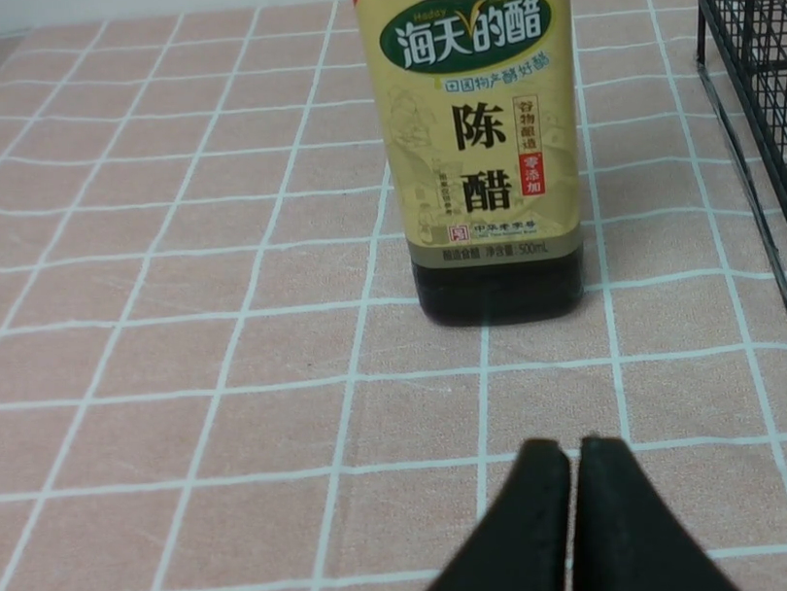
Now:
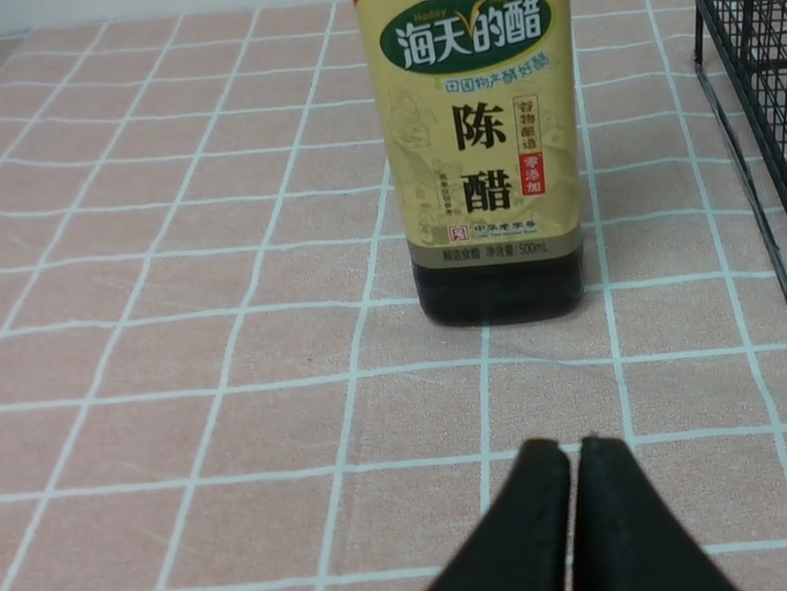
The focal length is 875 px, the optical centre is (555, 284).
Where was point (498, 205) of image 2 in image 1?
[498, 205]
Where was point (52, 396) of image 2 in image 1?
[50, 395]
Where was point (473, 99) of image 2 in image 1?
[473, 99]
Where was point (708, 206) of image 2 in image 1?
[708, 205]
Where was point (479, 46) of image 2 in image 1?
[479, 45]
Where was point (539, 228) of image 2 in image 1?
[539, 228]
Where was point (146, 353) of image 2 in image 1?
[144, 353]
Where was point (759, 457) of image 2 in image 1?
[756, 462]
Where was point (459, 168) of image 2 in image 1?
[458, 168]
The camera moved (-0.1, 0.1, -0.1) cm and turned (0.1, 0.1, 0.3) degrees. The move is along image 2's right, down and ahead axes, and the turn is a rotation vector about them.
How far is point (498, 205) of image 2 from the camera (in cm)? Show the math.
Match in image 1: (498, 205)
Lens distortion: small
Corrected for the turn = (498, 205) rotated by (-0.1, -0.1, -0.3) degrees = (496, 207)
Parallax in x = 496 - 498 = -2 px, too small to triangulate
Estimated depth ≈ 28.5 cm
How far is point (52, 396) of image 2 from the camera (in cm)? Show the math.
Match in image 1: (50, 395)
Lens distortion: small
Corrected for the turn = (50, 395) rotated by (-0.1, -0.1, -0.3) degrees = (48, 399)
Parallax in x = 48 - 52 = -4 px, too small to triangulate
Estimated depth ≈ 31.1 cm
